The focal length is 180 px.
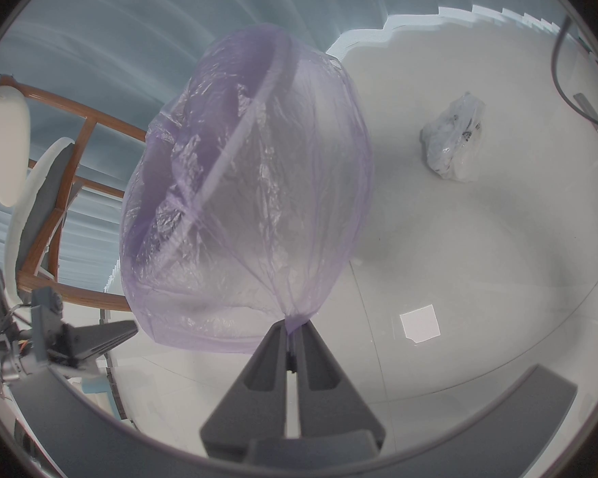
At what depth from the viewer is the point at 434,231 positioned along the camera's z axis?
0.702ft

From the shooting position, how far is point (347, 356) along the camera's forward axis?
23.8cm

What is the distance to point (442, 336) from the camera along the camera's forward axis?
18.2 cm

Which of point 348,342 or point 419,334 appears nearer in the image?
point 419,334

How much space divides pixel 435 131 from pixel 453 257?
18.3 centimetres

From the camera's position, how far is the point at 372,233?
257 millimetres

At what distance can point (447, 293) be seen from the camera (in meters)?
0.191

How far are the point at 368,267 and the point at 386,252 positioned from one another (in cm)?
3.3

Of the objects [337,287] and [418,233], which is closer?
[418,233]

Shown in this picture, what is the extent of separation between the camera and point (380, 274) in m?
0.242

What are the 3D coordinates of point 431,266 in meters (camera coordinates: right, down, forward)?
(0.184, 0.039, 0.209)

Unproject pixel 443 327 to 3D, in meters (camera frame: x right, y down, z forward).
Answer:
(0.196, 0.121, 0.184)

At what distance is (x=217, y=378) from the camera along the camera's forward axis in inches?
13.88

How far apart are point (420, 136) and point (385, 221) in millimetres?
164

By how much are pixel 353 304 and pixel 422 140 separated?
0.948ft

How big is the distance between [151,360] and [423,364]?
3.307 feet

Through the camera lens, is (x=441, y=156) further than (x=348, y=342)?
No

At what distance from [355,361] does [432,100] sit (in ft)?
1.566

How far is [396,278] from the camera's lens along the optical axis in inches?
9.05

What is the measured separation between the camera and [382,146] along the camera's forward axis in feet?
0.876

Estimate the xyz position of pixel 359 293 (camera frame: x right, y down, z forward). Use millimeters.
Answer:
(91, 82, 251)
